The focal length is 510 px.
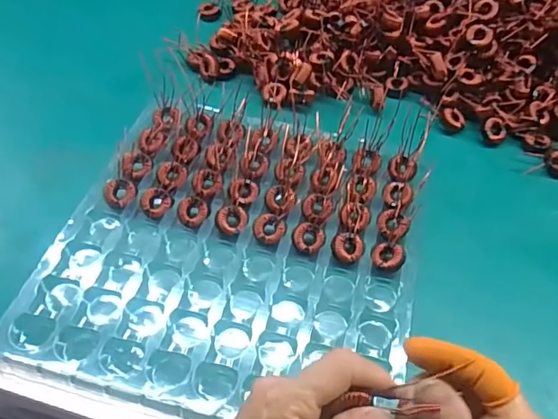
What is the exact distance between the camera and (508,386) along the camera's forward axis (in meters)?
0.267

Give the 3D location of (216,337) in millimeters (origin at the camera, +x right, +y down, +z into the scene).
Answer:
(-47, 95, 380)

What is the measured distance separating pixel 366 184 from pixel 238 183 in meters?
0.116

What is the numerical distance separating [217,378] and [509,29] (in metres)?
0.458

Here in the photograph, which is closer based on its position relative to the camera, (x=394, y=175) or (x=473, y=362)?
(x=473, y=362)

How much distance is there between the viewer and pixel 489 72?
1.775ft

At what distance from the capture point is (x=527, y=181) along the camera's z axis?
49.2 centimetres

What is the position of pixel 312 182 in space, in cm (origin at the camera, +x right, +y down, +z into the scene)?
(3.1, -2.4, 46.3)

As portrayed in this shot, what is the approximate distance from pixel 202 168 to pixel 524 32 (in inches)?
14.32

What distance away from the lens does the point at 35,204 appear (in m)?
0.463

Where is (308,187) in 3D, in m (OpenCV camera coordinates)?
(0.027, -0.020, 0.459)

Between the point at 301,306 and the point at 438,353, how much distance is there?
0.142 m

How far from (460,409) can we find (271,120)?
12.72 inches

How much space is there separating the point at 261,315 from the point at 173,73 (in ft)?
0.881

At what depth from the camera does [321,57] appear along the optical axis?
55.7cm

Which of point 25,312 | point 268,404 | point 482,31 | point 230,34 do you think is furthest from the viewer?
point 230,34

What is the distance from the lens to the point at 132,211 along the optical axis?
44.1 cm

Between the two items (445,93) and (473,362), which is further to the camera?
(445,93)

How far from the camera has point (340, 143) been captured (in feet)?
1.585

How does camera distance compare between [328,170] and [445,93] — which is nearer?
[328,170]

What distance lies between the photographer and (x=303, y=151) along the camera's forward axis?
0.481 meters

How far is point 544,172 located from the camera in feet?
1.648

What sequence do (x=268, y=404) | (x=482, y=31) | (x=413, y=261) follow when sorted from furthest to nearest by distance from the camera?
(x=482, y=31) → (x=413, y=261) → (x=268, y=404)
